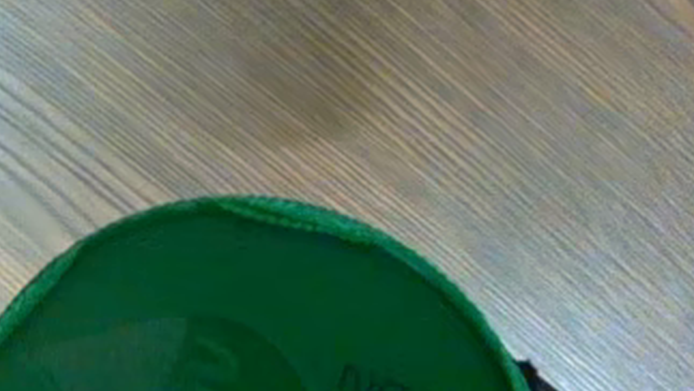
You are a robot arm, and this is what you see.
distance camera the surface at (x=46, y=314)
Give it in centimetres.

7.3 centimetres from the camera.

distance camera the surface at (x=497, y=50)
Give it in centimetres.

19.9 centimetres from the camera.

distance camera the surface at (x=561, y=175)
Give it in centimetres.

20.6 centimetres from the camera.

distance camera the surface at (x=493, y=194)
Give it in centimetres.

20.8 centimetres from the camera.

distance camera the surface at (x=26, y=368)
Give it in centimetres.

7.1 centimetres from the camera.

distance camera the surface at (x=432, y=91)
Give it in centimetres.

20.2 centimetres from the camera.

